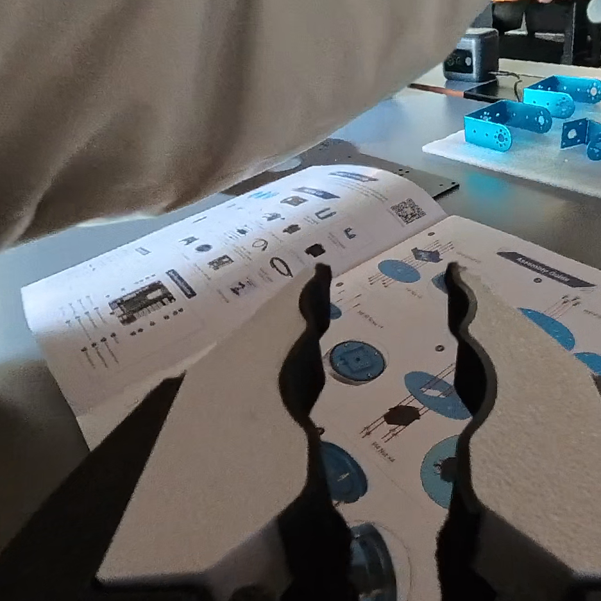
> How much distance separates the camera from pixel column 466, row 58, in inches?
27.3 inches
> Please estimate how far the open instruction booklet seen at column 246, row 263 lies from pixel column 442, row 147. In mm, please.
267 millimetres
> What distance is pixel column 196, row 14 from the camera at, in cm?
26.2 centimetres
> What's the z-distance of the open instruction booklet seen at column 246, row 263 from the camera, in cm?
37.3 centimetres
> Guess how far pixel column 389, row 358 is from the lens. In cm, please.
27.6 centimetres
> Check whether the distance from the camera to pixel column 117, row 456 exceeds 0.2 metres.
No
